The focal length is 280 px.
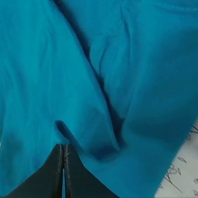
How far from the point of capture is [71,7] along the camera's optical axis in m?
0.183

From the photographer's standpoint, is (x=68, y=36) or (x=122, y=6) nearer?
(x=122, y=6)

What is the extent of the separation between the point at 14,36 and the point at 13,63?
0.024m

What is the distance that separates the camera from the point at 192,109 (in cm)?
13.8

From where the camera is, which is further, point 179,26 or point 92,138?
point 92,138

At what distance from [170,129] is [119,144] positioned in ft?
0.129

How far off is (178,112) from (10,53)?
0.535 ft

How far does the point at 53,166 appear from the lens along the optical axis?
10.6cm

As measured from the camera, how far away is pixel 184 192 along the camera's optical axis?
0.161 metres

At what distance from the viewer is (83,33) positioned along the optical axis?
17.9cm

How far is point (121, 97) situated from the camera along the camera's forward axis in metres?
0.166

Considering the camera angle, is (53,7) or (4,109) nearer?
(53,7)

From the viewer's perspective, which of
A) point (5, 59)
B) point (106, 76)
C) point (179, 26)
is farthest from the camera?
point (5, 59)

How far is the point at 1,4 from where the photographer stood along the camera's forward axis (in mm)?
231

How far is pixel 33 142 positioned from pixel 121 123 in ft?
0.405

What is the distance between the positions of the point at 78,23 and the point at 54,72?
44 millimetres

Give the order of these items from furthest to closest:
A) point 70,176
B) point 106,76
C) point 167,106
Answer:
point 106,76
point 167,106
point 70,176

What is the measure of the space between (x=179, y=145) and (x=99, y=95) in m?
0.055

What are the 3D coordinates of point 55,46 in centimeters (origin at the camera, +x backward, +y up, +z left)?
(-19.9, 3.7, 3.1)

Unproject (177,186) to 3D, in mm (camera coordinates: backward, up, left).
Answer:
(-163, -50, -45)

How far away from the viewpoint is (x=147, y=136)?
0.520ft

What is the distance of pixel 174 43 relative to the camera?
124 millimetres

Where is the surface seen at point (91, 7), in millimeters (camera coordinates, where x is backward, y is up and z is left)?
(-170, 54, 5)
